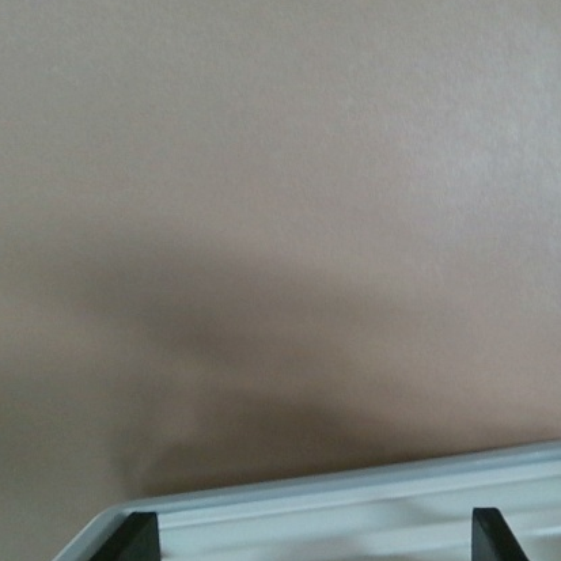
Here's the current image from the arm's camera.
the drawer rims at (428, 512) lateral offset: Right by 5 cm.
gripper advance to level with the drawer rims at (428, 512): 7 cm.
